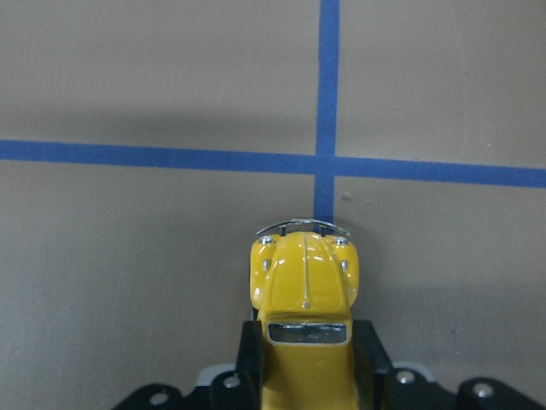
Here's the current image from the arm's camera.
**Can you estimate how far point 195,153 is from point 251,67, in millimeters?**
54 millimeters.

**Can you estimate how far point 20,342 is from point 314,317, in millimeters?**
140 millimeters.

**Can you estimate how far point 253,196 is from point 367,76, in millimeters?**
87 millimeters.

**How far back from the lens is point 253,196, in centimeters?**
19.6 centimeters.

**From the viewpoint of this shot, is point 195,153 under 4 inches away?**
No.

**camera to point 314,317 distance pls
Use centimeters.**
14.4 centimeters.

